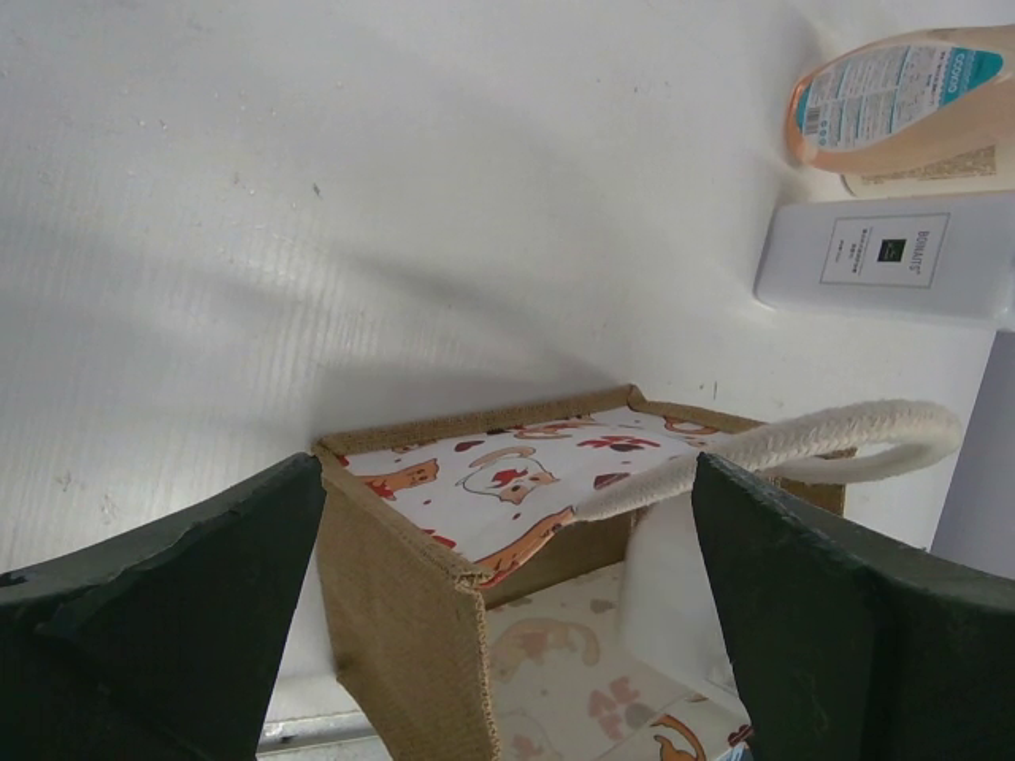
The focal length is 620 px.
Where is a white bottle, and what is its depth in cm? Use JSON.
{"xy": [931, 257], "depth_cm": 37.2}
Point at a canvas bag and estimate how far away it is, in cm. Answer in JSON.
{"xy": [406, 603], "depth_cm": 23.9}
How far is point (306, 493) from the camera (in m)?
0.139
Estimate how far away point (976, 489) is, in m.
0.747
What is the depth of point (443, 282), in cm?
33.1
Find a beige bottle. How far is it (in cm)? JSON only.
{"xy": [911, 102], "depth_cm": 38.4}
